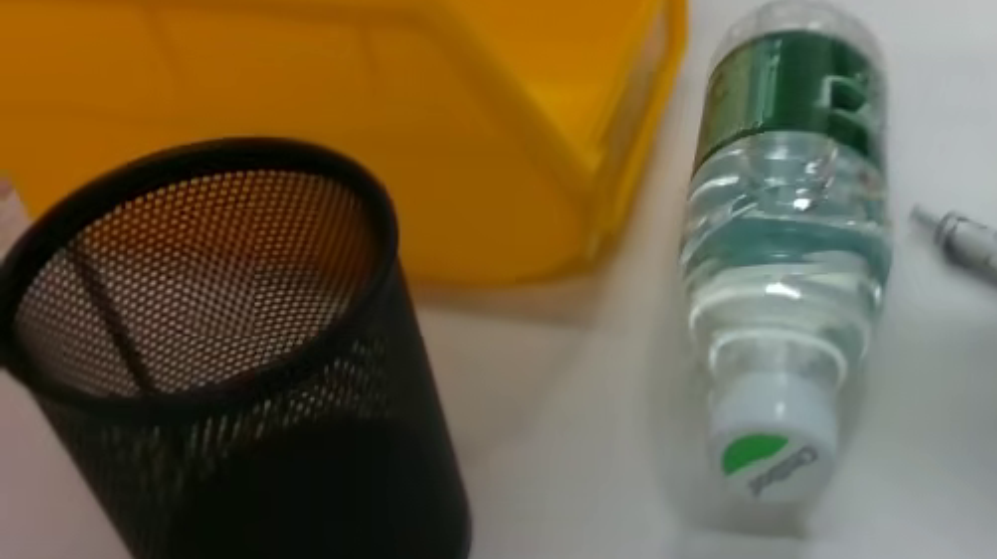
**Question:** Hey, how wide's the bottle cap, in meters? Round it. Answer in JSON.
**Answer:** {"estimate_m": 0.03}

